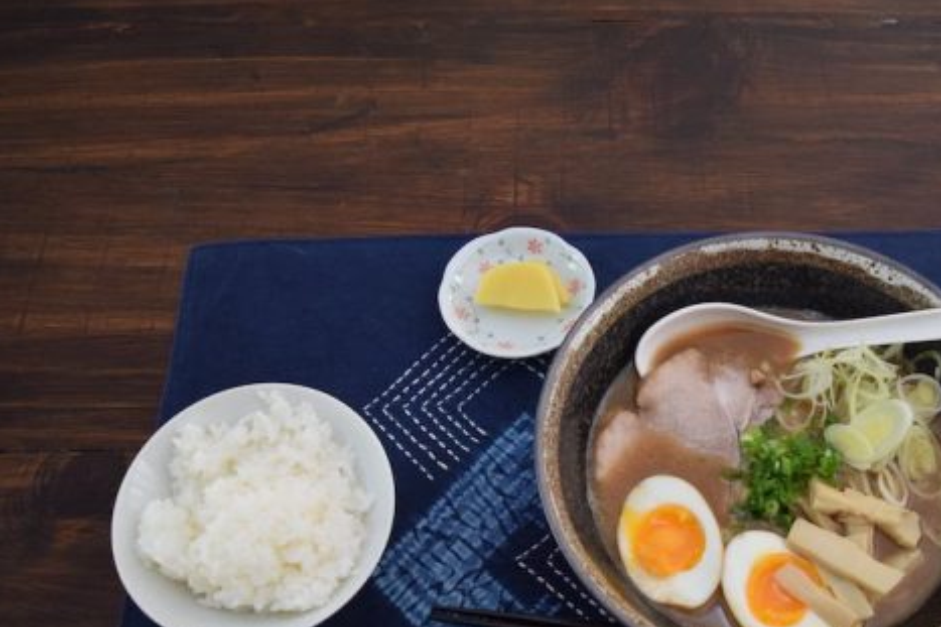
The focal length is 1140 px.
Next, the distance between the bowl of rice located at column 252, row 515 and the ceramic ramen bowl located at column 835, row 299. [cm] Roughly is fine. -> 27cm.
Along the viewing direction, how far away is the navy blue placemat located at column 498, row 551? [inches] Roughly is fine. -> 20in.
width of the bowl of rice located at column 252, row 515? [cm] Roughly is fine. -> 12cm.
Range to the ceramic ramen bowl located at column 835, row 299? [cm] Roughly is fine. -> 52cm.
